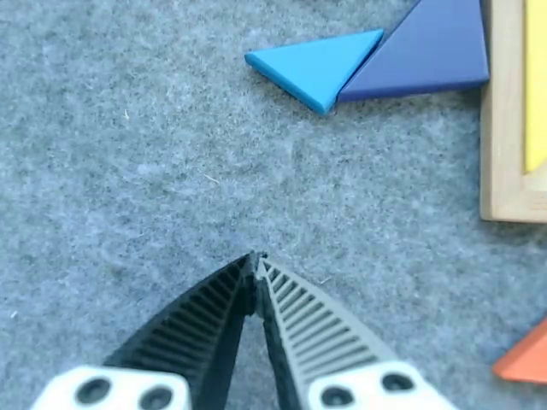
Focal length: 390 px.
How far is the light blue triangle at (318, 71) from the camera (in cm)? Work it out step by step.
Actual span ≈ 2.4 cm
Edge pixels: (313, 41), (326, 112)
Span in pixels = √((326 − 313)² + (112 − 41)²) = 72 px
Depth = focal length × actual span / span in pixels = 390 × 2.4 / 72 = 13.0 cm
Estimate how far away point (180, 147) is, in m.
0.14
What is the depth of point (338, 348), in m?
0.09
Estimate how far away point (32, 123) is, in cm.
14.6
